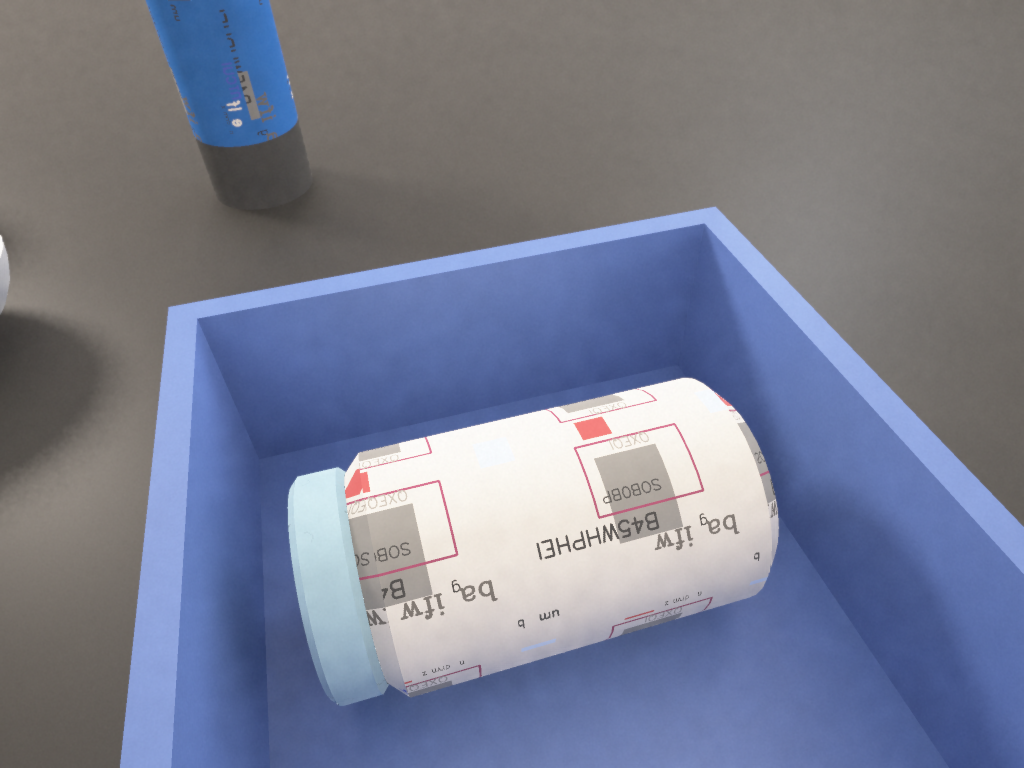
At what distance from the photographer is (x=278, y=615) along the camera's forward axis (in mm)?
231

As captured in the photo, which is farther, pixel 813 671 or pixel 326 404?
pixel 326 404

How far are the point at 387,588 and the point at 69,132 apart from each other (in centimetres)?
50.1

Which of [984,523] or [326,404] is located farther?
[326,404]

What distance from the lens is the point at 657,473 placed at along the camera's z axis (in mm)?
184

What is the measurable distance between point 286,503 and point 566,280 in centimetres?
13.4

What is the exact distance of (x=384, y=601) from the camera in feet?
0.551

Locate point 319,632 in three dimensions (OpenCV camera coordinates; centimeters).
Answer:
(-4.6, 6.0, 16.8)

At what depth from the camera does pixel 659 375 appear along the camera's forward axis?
0.306 m

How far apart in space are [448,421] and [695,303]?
11.1 centimetres

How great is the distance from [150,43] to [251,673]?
0.639m

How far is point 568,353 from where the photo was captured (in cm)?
28.7

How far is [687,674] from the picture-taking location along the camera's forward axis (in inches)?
8.39

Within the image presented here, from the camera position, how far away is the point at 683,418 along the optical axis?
19.4 centimetres

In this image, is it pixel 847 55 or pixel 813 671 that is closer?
pixel 813 671

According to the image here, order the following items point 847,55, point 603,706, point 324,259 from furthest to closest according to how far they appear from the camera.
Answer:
1. point 847,55
2. point 324,259
3. point 603,706

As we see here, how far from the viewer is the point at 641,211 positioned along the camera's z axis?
40.8 centimetres

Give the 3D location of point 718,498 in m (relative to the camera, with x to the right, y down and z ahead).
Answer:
(0.054, 0.030, 0.184)

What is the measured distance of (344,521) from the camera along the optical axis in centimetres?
17.8

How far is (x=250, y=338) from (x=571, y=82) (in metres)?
0.401

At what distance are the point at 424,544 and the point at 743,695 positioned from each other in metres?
0.111

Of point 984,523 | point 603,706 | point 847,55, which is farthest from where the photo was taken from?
point 847,55

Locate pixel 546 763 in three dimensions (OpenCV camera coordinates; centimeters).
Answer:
(1.0, 10.7, 19.6)
